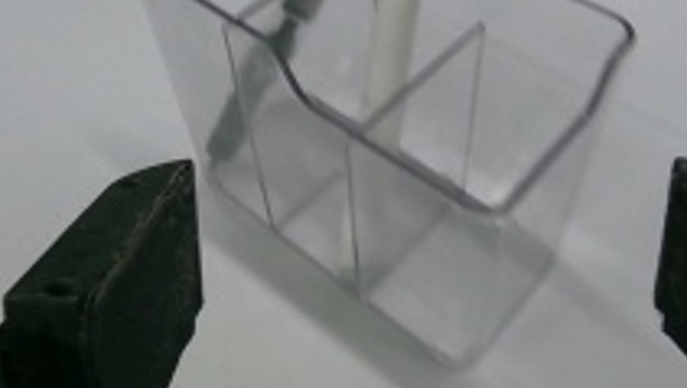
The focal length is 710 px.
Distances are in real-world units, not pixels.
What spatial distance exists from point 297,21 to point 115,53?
13.9 centimetres

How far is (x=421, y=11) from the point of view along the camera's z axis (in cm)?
21.0

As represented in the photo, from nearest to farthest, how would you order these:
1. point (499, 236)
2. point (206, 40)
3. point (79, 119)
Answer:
point (499, 236) → point (206, 40) → point (79, 119)

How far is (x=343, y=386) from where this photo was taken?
22.3 centimetres

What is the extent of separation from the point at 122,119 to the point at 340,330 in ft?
0.443

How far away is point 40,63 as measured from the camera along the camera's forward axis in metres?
0.324

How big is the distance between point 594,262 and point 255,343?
11.8 cm

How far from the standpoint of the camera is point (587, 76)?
0.602 ft

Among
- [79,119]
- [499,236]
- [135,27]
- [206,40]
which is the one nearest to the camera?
[499,236]

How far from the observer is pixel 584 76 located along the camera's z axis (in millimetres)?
185

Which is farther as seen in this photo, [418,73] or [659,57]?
[659,57]

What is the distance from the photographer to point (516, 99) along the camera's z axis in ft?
0.687

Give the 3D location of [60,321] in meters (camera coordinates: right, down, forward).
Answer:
(-0.026, 0.012, 0.066)

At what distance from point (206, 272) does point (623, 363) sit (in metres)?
0.141

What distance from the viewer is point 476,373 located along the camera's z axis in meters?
0.223

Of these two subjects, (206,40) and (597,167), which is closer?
(206,40)

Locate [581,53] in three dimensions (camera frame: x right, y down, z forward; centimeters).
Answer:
(6.2, -3.6, 18.1)

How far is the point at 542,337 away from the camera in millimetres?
229

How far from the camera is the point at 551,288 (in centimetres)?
23.9

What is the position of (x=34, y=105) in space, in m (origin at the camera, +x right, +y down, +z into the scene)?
(-0.133, -0.038, 0.307)

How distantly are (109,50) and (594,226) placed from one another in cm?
22.5

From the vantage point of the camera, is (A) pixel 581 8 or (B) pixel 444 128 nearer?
(A) pixel 581 8

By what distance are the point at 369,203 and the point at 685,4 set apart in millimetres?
222
